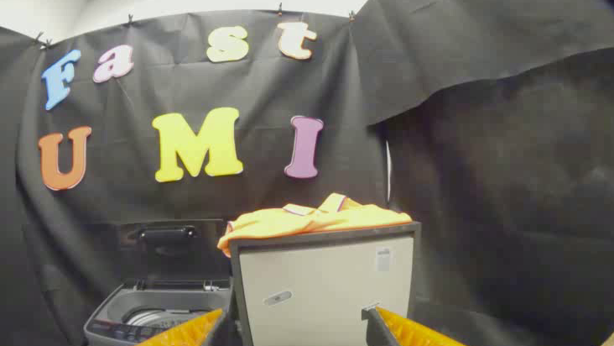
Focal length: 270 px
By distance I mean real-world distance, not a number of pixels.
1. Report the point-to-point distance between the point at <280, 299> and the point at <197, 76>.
Roughly 41.2 in in a straight line.
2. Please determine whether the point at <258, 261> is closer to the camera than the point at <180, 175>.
yes
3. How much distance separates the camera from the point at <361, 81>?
The depth is 46.9 in.
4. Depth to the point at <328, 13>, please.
It's about 49.8 in away.
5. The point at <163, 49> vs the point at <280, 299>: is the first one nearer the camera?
no
